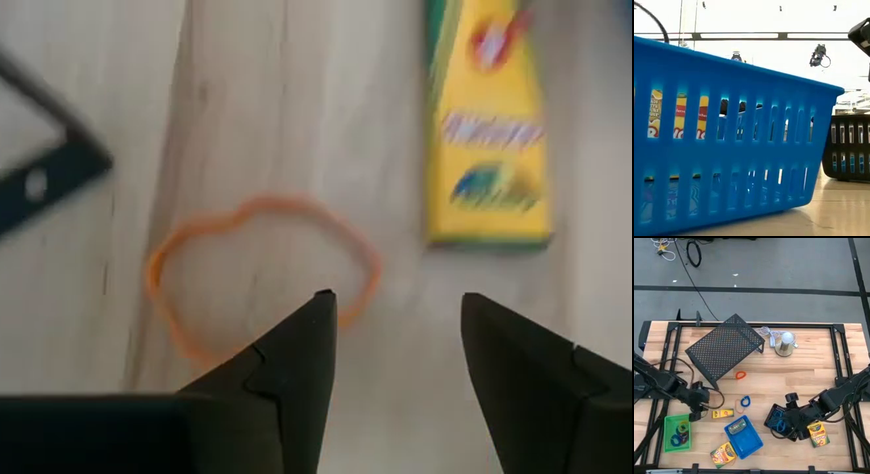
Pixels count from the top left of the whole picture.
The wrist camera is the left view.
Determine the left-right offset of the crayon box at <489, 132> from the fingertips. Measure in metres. 0.03 m to the right
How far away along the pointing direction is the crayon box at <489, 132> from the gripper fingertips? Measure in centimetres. 4 cm
